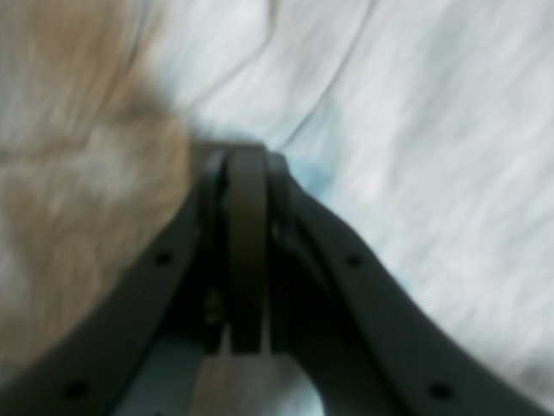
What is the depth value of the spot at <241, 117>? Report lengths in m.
0.133 m
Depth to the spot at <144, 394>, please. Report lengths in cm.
6.2 cm
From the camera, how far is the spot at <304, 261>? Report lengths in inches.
3.4 in
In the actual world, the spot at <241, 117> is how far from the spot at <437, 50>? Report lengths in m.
0.054 m
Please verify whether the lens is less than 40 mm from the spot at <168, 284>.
nope
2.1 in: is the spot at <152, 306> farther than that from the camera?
yep
